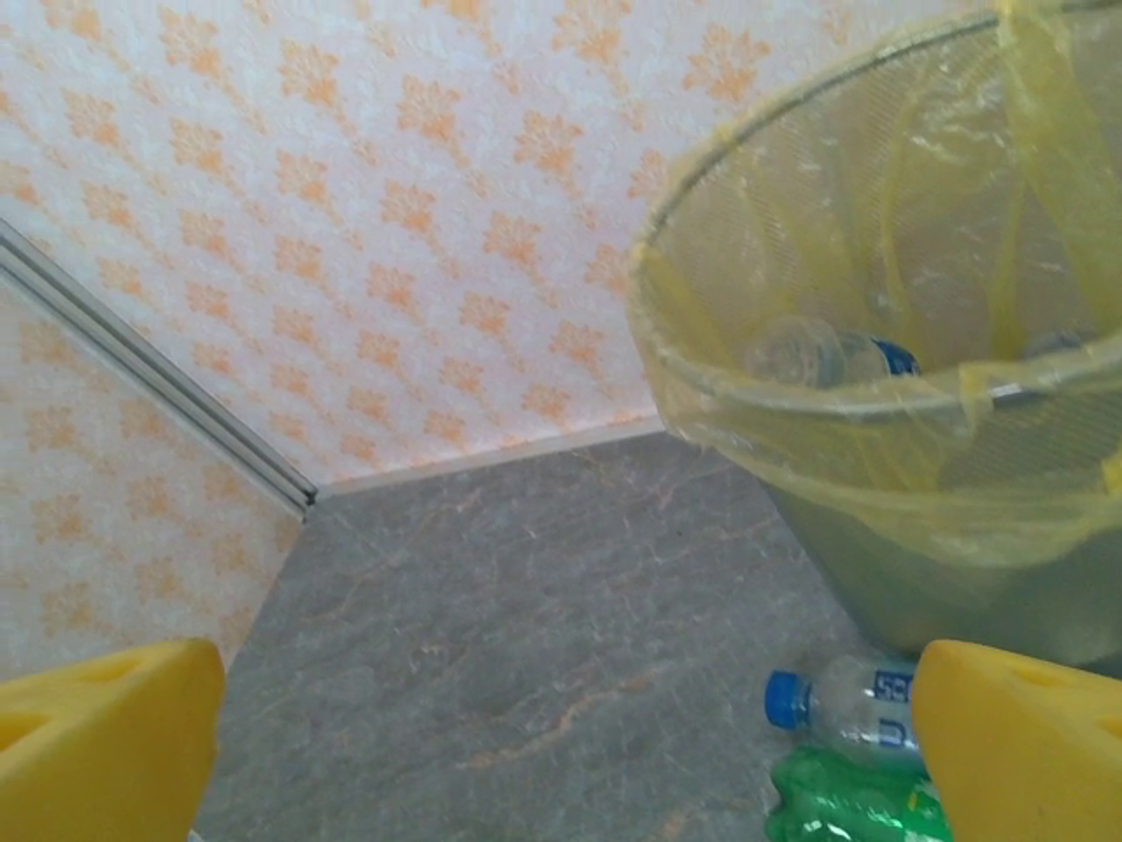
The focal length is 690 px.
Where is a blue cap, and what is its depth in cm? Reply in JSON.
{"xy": [784, 706], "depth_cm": 40.5}
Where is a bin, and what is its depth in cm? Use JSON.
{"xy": [921, 200], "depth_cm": 40.3}
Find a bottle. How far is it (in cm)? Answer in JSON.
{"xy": [854, 706], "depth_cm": 37.3}
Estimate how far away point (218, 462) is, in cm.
87.7
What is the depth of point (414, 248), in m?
0.626
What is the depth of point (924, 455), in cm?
22.1
